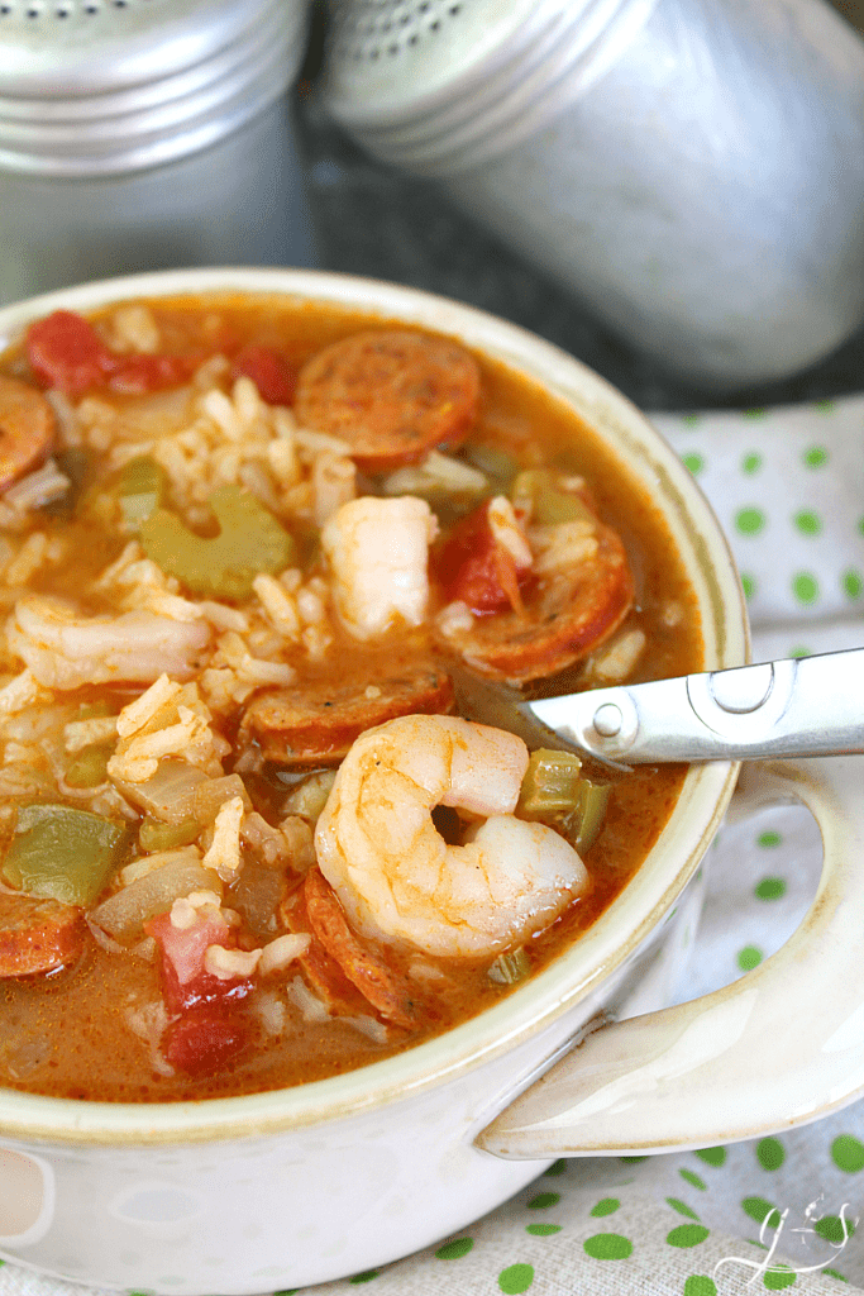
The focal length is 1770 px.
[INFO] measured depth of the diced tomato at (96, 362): 32.9 cm
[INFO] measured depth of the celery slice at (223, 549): 29.7 cm
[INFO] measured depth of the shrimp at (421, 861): 24.5 cm
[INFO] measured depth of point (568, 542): 29.3 cm
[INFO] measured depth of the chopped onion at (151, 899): 25.3 cm
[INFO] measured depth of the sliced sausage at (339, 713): 26.9 cm
